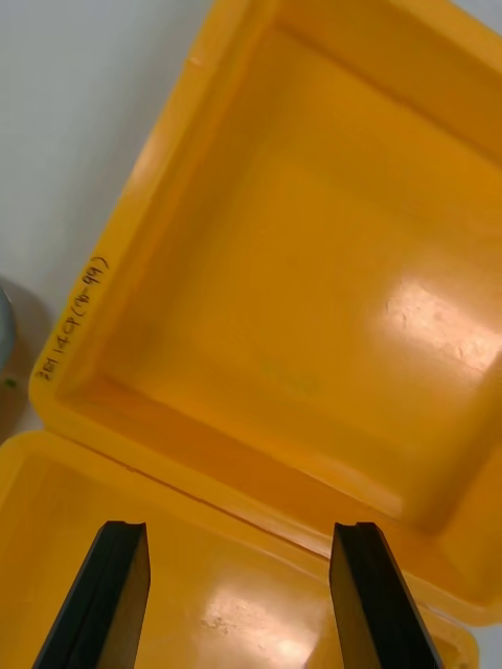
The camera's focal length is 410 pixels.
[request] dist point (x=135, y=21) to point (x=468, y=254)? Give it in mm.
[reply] 276
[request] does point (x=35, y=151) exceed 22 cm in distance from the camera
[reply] yes
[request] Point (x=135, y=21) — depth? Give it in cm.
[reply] 26.3
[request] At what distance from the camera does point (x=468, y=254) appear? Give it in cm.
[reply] 29.7
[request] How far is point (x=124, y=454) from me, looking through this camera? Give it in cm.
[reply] 24.4
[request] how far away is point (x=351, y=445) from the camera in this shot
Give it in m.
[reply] 0.317
